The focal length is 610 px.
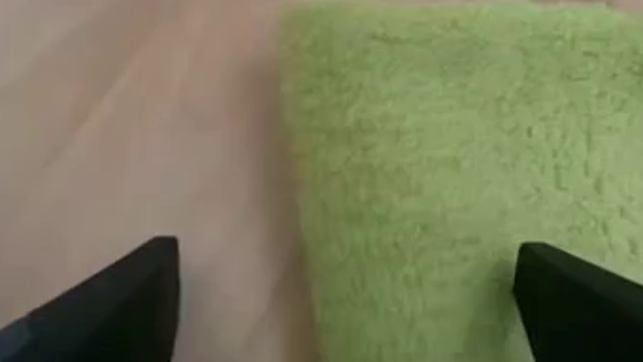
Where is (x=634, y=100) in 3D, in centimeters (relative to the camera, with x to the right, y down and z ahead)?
(7.2, -1.9, 14.6)

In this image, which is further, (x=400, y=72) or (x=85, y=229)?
(x=400, y=72)

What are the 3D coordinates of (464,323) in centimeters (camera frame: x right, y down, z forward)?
(2.7, 2.7, 11.9)

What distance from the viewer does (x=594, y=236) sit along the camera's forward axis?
133 millimetres

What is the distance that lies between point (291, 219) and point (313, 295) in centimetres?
1.6

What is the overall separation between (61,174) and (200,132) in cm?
2.8

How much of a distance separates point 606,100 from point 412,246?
6.1cm

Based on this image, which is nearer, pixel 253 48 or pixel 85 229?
pixel 85 229

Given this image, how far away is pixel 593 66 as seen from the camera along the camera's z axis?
145 millimetres

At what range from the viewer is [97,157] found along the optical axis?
0.11 m

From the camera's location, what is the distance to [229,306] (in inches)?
4.46

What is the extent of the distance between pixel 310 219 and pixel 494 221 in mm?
38

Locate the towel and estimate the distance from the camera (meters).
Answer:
(528,163), 0.134 meters

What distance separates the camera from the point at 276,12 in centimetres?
13.8

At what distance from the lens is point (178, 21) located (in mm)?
129

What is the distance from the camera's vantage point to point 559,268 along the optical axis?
98 mm

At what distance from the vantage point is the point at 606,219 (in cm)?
13.5
